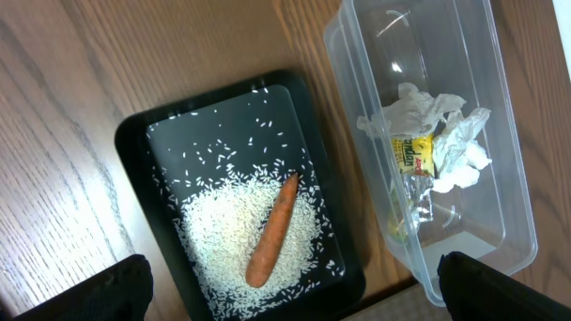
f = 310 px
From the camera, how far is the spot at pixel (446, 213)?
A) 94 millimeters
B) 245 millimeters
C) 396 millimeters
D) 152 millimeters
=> C
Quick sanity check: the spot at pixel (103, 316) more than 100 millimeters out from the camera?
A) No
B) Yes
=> A
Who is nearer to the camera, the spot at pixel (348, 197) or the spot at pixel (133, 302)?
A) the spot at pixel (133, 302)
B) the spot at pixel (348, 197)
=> A
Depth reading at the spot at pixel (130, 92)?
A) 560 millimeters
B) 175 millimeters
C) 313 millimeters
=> C
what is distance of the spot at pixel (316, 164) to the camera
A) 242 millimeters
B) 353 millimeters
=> B
